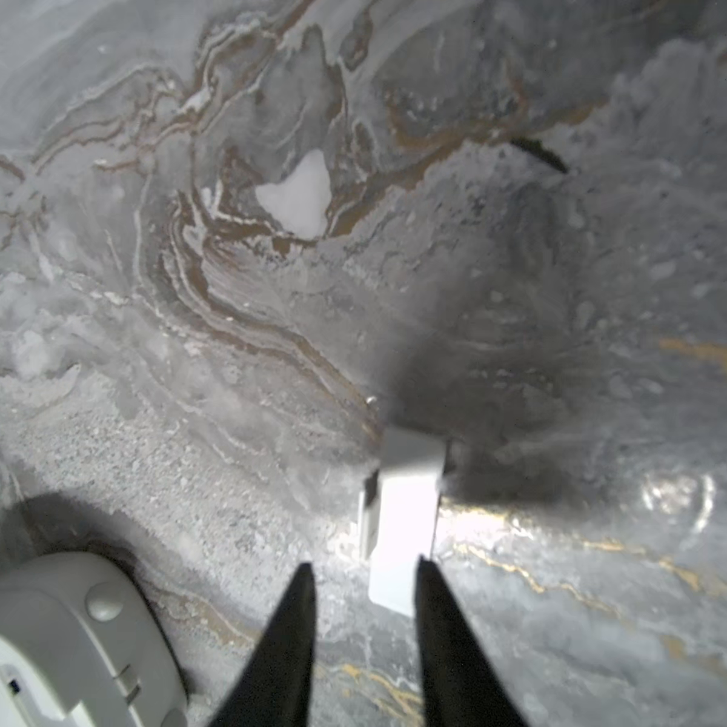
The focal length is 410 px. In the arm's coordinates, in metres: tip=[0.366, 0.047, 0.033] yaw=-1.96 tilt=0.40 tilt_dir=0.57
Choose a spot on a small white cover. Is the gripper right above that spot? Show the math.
Small white cover: pixel (403, 503)
Spot straight below the gripper: (400, 523)
Gap right in the picture ≈ 0.000 m
Gap up in the picture ≈ 0.007 m
Picture right, in the arm's axes = (cos(yaw), sin(yaw)) = (cos(-1.96), sin(-1.96)) = (-0.379, -0.925)
Picture up, in the arm's axes = (-sin(yaw), cos(yaw)) = (0.925, -0.379)
Move = gap right · picture right + gap up · picture up = 0.000 · (-0.379, -0.925) + 0.007 · (0.925, -0.379) = (0.006, -0.003) m
Target = tip + move = (0.366, 0.047) + (0.006, -0.003) = (0.372, 0.044) m
Distance to move = √(0.006² + (-0.003)²) = 0.007 m
Lined up (within 0.02 m)? 0.007 < 0.02, so yes
